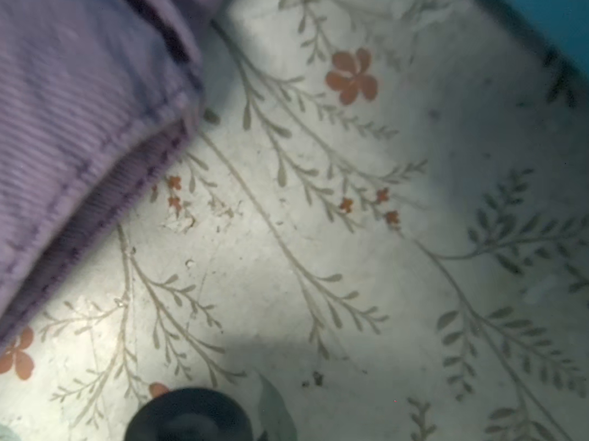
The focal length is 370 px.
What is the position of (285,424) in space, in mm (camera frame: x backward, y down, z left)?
(-110, 58, 3)

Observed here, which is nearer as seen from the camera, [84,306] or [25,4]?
[25,4]

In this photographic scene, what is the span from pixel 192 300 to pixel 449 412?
8.2cm

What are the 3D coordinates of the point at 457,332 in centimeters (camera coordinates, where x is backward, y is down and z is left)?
(-12.0, 3.1, -4.5)

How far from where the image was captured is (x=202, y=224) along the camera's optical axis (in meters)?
0.103

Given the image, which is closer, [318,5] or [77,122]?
[77,122]

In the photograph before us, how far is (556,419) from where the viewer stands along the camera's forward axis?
0.127 metres

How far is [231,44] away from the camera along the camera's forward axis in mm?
103

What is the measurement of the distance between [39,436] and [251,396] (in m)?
0.067

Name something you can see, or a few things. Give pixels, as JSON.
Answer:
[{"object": "half-hidden dark-capped tube", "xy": [188, 430]}]

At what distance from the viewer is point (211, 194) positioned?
10.4 cm

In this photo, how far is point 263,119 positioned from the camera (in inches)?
4.17

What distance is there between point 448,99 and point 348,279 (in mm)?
52

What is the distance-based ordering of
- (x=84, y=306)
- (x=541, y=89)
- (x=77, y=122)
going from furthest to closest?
(x=541, y=89) > (x=84, y=306) > (x=77, y=122)

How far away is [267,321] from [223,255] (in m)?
0.022

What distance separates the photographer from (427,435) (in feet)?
0.391

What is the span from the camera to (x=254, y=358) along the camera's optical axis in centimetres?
10.8

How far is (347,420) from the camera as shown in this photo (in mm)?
114
